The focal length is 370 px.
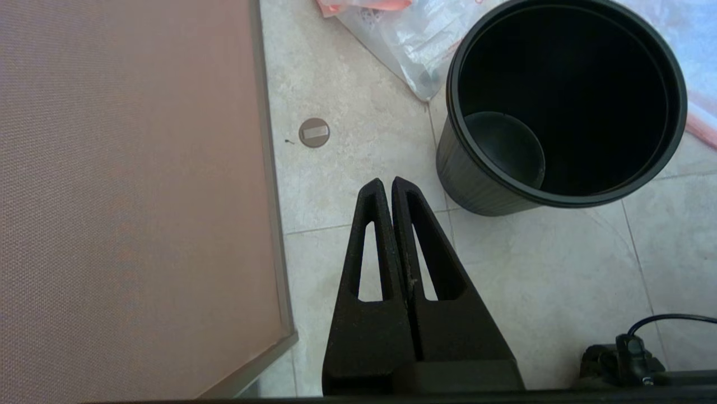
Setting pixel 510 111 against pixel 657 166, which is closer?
pixel 657 166

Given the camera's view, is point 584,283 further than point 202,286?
Yes

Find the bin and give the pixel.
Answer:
[476,191]

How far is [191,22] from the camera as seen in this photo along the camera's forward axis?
0.424 metres

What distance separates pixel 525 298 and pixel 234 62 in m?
0.611

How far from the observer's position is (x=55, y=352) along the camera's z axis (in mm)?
207

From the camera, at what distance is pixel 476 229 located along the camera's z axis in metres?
0.644

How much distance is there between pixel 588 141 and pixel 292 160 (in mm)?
494

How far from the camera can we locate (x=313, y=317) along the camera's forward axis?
631 millimetres

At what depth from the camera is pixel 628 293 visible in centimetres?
61.4

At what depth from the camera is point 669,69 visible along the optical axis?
0.391m

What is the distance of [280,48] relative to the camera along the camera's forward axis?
2.448ft

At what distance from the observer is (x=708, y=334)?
1.963ft

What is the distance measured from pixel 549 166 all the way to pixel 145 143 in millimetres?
626

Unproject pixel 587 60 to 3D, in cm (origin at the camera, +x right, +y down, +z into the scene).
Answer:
(30.3, -19.2, 47.3)

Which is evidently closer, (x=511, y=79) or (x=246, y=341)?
(x=246, y=341)

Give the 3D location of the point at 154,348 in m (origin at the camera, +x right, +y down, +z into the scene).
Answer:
(-0.160, 0.111, 0.284)

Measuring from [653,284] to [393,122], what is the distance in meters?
0.535
